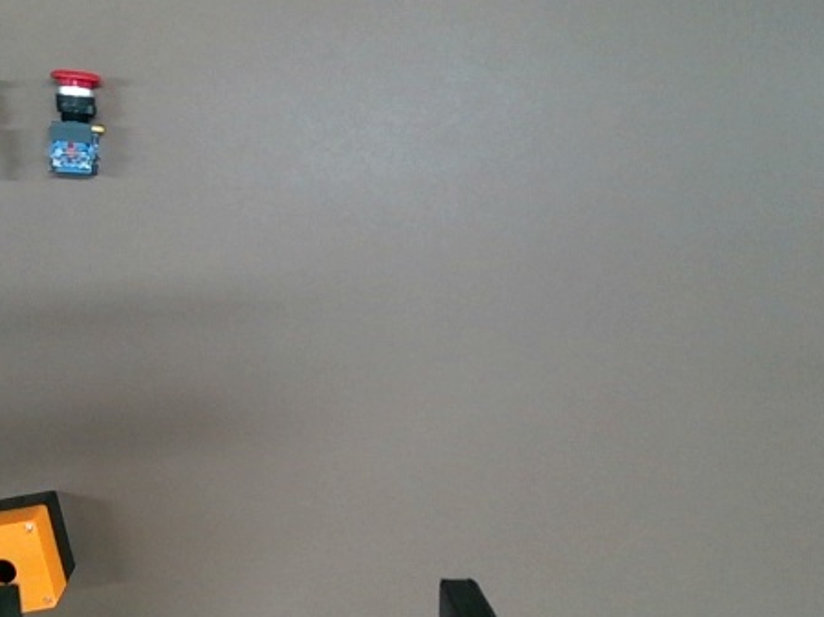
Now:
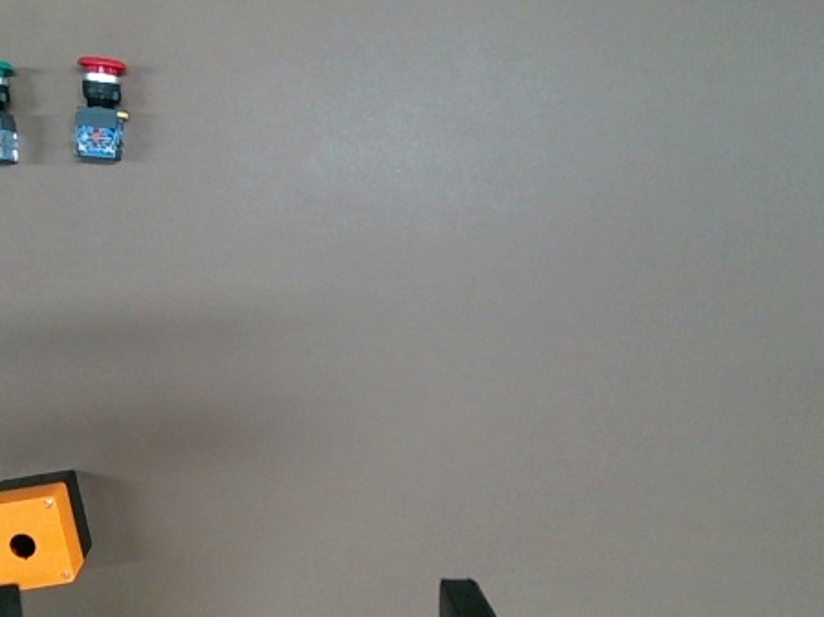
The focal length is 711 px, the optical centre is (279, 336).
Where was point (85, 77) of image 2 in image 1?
[58, 91]
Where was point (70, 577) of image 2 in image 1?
[52, 602]
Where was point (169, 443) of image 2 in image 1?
[152, 462]
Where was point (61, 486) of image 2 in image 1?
[42, 508]
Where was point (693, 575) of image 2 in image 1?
[682, 585]
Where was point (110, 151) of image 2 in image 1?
[86, 166]
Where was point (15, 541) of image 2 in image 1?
out of view
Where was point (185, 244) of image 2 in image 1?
[165, 260]
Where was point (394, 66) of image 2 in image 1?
[376, 76]
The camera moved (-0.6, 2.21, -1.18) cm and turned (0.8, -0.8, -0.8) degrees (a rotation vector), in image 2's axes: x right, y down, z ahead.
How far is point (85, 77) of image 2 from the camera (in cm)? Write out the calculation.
Same point in image 1: (58, 91)
Lens distortion: small
Without the rotation = (58, 91) rotated by (-0.8, 0.8, 0.8) degrees = (73, 100)
Shift in y = 100 - 77 = 23 px
Pixels from centre = 100 - 336 = -236 px
Depth = (focal length * move down - pixels from centre * move ahead) / shift = (711 * 2.21 - (-236) * (-1.18)) / 23 = (1571.31 - 278.48) / 23 = 1292.83 / 23 = 56.2 cm
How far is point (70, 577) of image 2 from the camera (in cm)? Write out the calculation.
Same point in image 1: (52, 602)
Lens distortion: small
Without the rotation = (52, 602) rotated by (-0.8, 0.8, 0.8) degrees = (58, 609)
Shift in y = 609 - 577 = 32 px
Pixels from centre = 609 - 336 = 273 px
Depth = (focal length * move down - pixels from centre * move ahead) / shift = (711 * 2.21 - 273 * (-1.18)) / 32 = (1571.31 - (-322.14)) / 32 = 1893.45 / 32 = 59.2 cm
